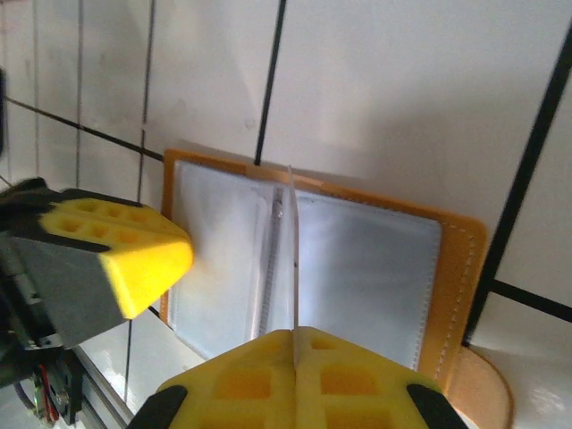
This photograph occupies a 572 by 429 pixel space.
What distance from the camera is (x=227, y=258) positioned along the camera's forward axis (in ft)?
0.53

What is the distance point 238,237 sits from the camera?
15.6cm

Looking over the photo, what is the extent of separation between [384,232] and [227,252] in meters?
0.07

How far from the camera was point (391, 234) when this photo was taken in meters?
0.12

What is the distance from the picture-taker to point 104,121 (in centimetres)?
25.0

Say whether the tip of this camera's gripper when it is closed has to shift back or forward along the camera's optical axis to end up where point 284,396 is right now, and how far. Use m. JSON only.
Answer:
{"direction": "back", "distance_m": 0.033}

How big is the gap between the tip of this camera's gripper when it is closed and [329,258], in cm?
4.4

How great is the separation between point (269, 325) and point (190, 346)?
0.06 meters

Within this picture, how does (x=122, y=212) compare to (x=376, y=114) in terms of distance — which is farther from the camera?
(x=122, y=212)

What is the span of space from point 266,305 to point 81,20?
0.831 feet

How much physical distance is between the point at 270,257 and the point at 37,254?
9.1cm

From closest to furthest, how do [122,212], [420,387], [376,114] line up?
[420,387], [376,114], [122,212]

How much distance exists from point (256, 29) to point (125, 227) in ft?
0.34

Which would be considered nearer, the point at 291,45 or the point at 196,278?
the point at 291,45

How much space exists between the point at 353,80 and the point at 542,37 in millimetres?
55

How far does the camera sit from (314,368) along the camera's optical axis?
6.9 cm

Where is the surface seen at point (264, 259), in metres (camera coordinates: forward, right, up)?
(0.149, -0.009, -0.017)

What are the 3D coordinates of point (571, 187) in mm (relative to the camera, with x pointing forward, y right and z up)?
(89, 73, 8)

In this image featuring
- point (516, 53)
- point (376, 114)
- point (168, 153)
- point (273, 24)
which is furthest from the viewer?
point (168, 153)

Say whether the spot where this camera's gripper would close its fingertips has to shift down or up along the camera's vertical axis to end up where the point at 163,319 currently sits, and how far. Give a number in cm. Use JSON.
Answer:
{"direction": "down", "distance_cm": 2.9}

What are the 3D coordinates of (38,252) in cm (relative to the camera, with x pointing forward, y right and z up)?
(13.6, -9.6, -1.3)

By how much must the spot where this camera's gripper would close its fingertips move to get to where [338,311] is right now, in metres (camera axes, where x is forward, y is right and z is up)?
(0.037, 0.017, 0.000)

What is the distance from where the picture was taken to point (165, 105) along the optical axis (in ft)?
0.65

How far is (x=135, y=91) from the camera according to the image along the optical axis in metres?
0.22

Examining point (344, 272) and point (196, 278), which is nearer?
point (344, 272)

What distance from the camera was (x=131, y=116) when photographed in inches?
8.84

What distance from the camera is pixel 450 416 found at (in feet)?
0.18
